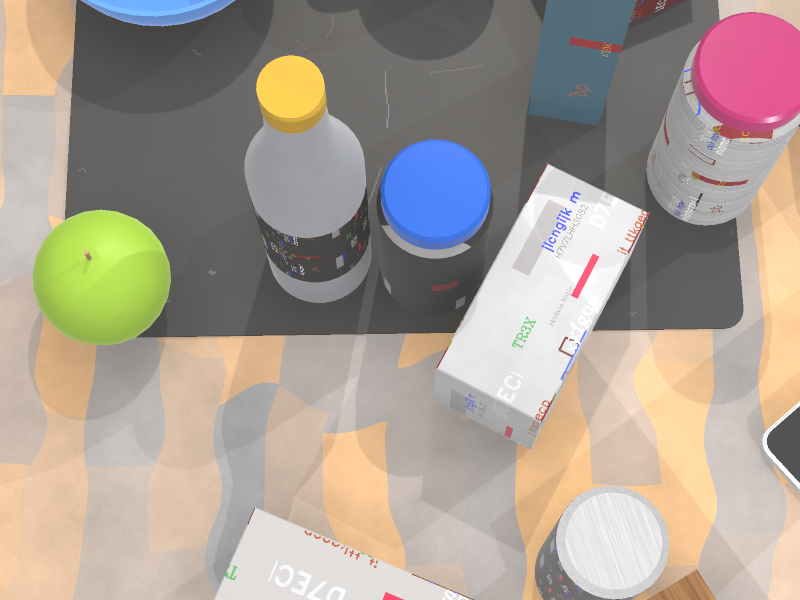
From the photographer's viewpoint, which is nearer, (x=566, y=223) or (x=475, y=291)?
(x=566, y=223)

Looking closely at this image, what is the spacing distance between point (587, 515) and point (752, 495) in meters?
0.175

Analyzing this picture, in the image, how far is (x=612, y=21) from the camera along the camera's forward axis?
778mm

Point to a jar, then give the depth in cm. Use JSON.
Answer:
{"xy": [434, 225], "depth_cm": 75.2}

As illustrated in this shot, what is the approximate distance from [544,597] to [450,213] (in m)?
0.219

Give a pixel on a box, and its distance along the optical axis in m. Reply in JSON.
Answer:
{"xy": [537, 306], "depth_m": 0.796}

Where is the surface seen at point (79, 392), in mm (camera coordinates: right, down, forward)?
(-183, 53, 862)

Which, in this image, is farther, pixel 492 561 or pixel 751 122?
pixel 492 561

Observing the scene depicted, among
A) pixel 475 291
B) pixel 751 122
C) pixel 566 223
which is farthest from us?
pixel 475 291

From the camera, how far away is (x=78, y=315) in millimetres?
812

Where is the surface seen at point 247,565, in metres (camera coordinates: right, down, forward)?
(-0.077, 0.134, 0.762)

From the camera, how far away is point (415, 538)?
32.93 inches

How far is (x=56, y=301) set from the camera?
2.669ft

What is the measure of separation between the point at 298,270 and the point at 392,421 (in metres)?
0.106

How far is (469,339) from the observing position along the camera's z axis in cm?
79.1

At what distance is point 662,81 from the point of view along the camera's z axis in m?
0.913

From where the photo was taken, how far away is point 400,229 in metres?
0.753

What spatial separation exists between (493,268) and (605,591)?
7.48 inches

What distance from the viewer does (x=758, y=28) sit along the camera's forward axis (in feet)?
2.484
